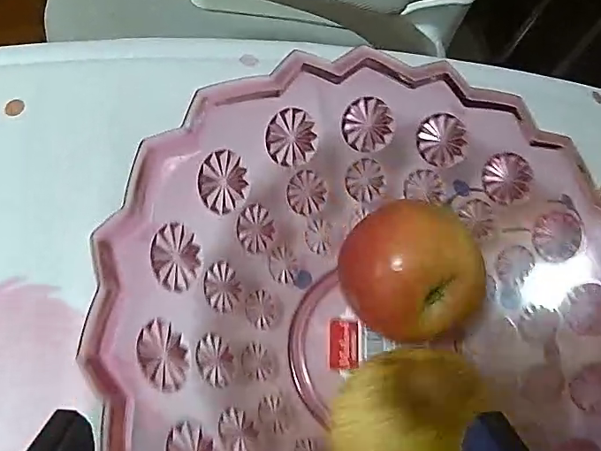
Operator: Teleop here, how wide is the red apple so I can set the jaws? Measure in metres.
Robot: 0.065 m.
